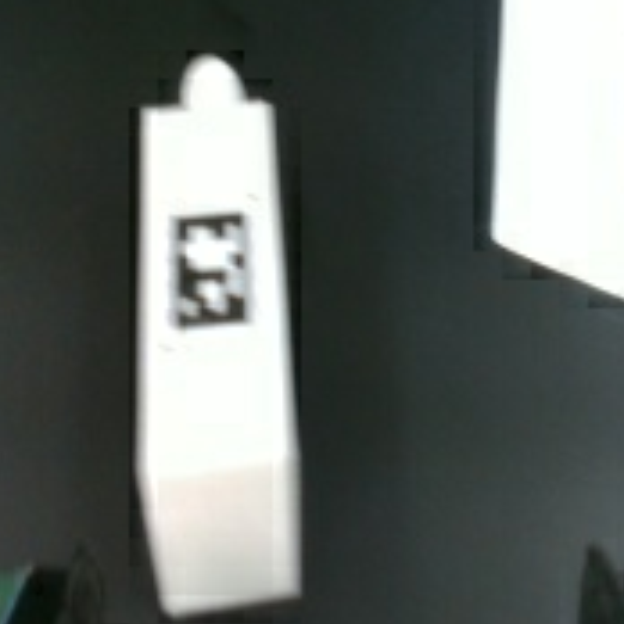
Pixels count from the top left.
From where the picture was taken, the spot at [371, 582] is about 16.1cm away.
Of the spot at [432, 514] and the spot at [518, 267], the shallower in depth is the spot at [432, 514].
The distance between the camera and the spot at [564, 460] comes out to 17.5cm.
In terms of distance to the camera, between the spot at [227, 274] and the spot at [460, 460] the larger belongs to the spot at [460, 460].
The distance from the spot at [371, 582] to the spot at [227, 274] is 6.4cm.
